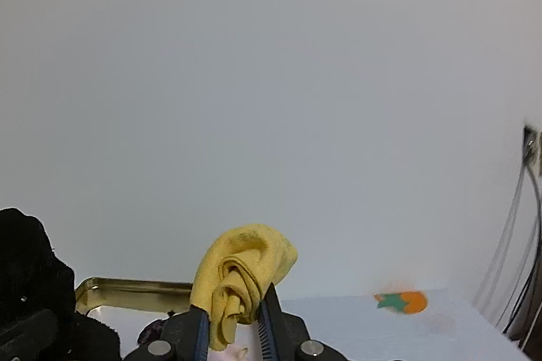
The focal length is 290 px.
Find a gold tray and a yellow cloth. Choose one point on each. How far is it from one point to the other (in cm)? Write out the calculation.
Gold tray: pixel (163, 297), depth ≈ 36.0 cm
Yellow cloth: pixel (237, 269), depth ≈ 11.6 cm
Difference in the image plane ≈ 12.2 cm
Depth difference = 36.0 − 11.6 = 24.4 cm
Total distance = √(difference in the image plane² + depth difference²) = √(12.2² + 24.4²) = 27.3 cm
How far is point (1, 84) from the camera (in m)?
0.309
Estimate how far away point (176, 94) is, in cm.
33.8
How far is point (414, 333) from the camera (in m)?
0.330
